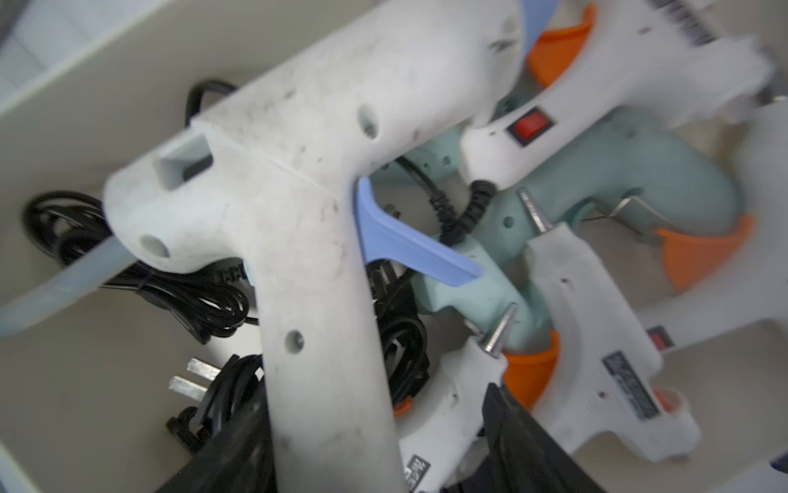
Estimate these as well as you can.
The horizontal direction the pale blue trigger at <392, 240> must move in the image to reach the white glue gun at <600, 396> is right.
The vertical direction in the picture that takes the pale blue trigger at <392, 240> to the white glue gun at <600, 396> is down.
